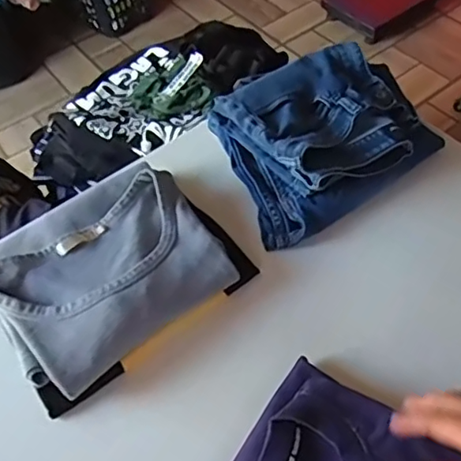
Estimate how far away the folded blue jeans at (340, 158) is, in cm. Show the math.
Opposite edges: (264, 247), (442, 137)
Real span ≈ 27.6 cm
Span in pixels = √((442 − 264)² + (247 − 137)²) = 209 px
Focal length ≈ 550 px
Depth = focal length × real span ÷ span in pixels = 550 × 27.6 ÷ 209 = 72.6 cm
